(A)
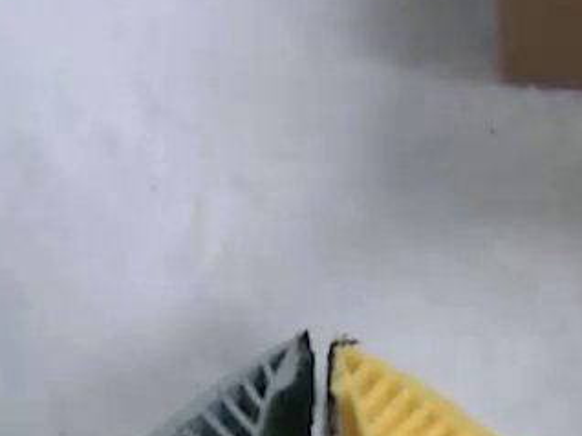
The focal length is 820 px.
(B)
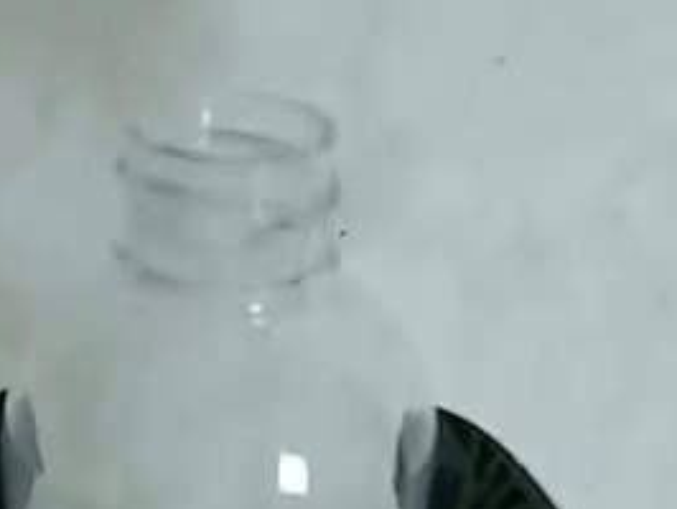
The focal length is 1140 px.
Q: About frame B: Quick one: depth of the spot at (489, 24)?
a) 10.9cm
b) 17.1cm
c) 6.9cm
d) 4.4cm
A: b
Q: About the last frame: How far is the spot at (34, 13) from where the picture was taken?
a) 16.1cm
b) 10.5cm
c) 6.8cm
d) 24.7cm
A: a
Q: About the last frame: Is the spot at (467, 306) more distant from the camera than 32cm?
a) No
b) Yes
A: a
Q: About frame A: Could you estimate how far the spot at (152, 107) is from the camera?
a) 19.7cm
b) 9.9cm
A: a
